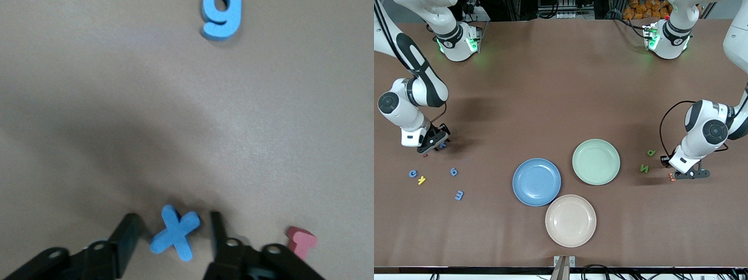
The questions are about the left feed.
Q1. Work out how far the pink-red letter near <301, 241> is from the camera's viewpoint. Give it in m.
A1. 0.148

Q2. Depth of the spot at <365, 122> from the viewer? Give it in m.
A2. 0.151

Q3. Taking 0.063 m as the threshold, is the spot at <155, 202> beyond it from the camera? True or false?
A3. True

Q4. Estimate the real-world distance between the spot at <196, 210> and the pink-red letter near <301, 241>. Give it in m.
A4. 0.072

